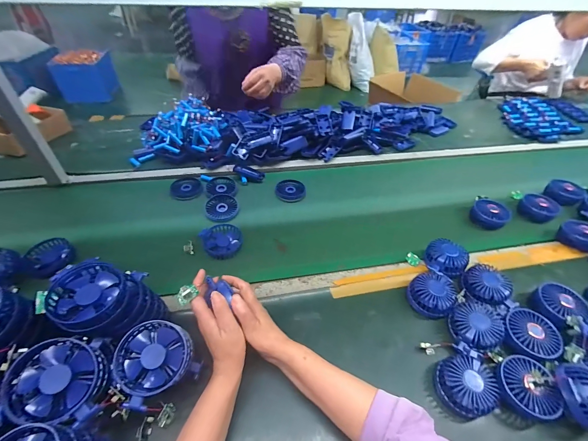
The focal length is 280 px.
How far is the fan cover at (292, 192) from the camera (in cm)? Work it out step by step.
Endpoints: (275, 191), (306, 191)
True span ≈ 9.2 cm
Apparent span = 306 − 275 = 31 px
Distance from the camera = focal length × true span / apparent span = 280 × 9.2 / 31 = 83.1 cm
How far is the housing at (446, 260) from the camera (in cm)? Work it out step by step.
Endpoints: (426, 248), (467, 266)
True span ≈ 10.2 cm
Apparent span = √((467 − 426)² + (266 − 248)²) = 45 px
Distance from the camera = focal length × true span / apparent span = 280 × 10.2 / 45 = 63.5 cm
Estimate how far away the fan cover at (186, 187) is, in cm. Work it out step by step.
Endpoints: (169, 189), (202, 189)
True span ≈ 9.8 cm
Apparent span = 202 − 169 = 33 px
Distance from the camera = focal length × true span / apparent span = 280 × 9.8 / 33 = 83.2 cm
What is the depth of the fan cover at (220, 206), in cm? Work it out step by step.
Endpoints: (205, 208), (239, 208)
True span ≈ 9.3 cm
Apparent span = 239 − 205 = 34 px
Distance from the camera = focal length × true span / apparent span = 280 × 9.3 / 34 = 76.6 cm
